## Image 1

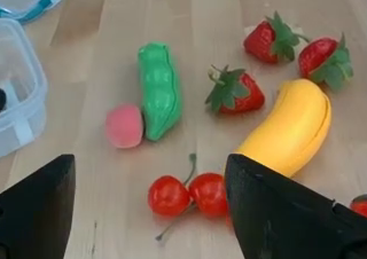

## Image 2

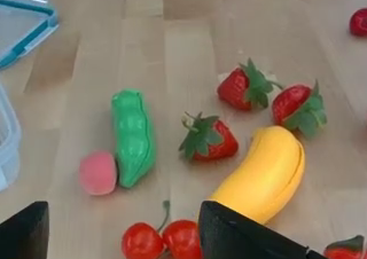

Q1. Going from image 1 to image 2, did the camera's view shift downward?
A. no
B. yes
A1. A

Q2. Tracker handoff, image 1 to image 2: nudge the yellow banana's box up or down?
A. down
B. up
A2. A

